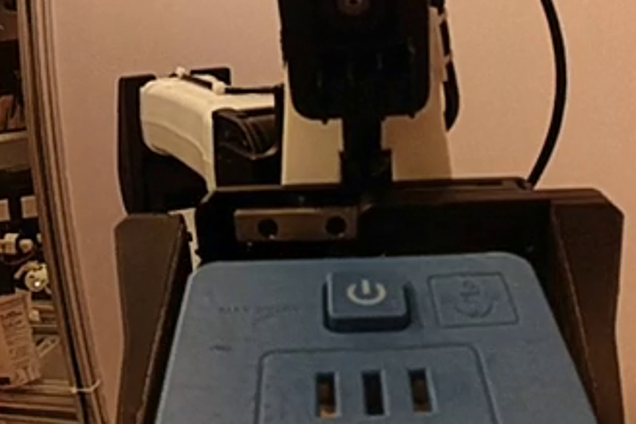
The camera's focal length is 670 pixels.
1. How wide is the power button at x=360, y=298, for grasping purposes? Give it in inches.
0.5in
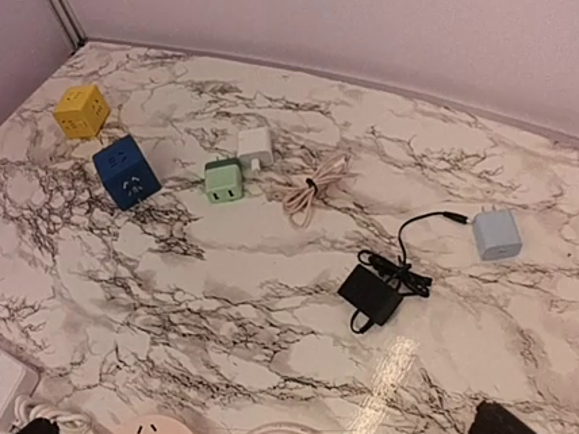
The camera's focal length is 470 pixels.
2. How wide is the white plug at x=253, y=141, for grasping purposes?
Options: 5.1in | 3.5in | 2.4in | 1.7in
1.7in
